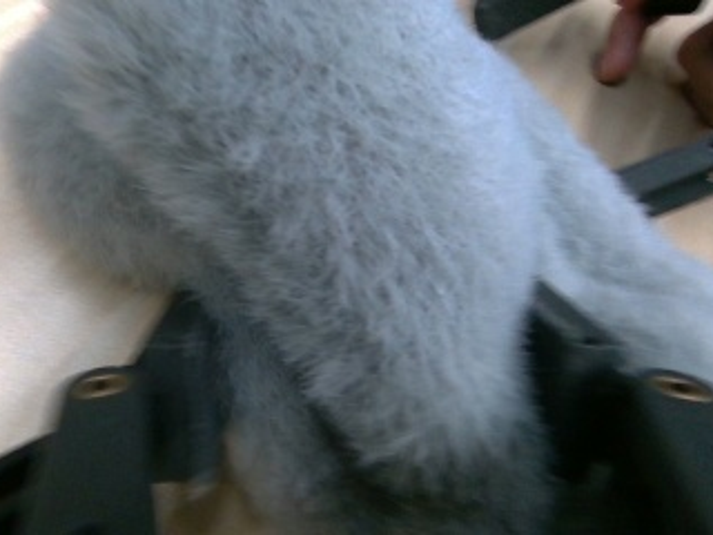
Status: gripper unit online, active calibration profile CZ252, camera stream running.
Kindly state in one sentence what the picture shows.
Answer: The picture shows a close view of a soft, furry blue-grey object between the dark jaws of a gripper.
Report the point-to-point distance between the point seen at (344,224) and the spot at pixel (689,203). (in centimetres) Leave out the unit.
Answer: 12
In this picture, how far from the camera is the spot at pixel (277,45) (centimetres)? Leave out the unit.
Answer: 7
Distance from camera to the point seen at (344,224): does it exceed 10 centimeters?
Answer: No
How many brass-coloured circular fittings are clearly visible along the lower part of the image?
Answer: There are two brass-coloured circular fittings clearly visible.
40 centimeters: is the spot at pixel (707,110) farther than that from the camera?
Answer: No
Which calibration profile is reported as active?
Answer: The active calibration profile is CZ252.
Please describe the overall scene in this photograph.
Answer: A fluffy, blue-grey plush item fills most of the view and lies over a pale, cream-coloured surface. Dark gripper parts with brass-coloured circular fittings appear at the lower left and lower right. Further dark parts and what appear to be human fingertips are visible near the upper right corner.
